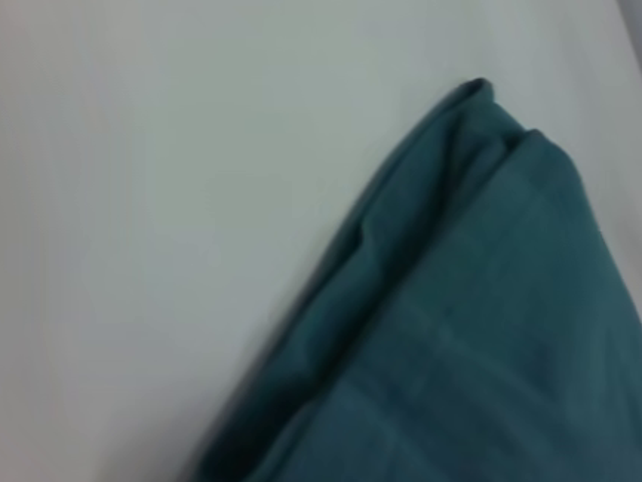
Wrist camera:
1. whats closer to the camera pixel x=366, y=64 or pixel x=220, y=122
Pixel x=220, y=122.
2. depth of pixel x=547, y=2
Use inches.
23.0 inches.
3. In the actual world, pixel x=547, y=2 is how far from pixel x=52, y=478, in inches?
19.7 inches.
